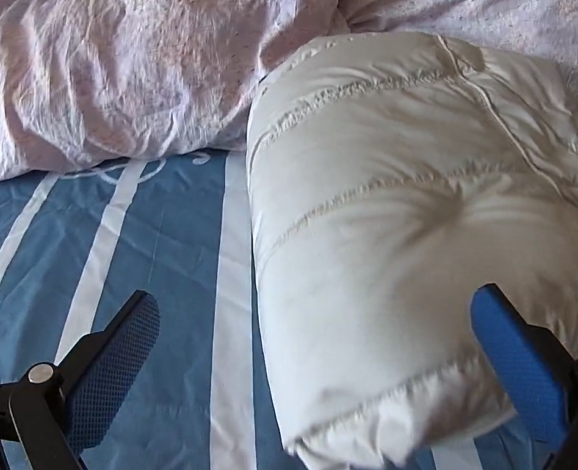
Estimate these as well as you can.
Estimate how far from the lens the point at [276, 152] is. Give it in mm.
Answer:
around 225 mm
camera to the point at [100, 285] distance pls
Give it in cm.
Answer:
around 30.4 cm
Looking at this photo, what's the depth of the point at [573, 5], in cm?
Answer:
around 30.7 cm
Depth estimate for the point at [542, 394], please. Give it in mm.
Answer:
around 66 mm
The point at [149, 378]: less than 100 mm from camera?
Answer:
no
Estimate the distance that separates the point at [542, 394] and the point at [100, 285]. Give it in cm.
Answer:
around 32.7 cm
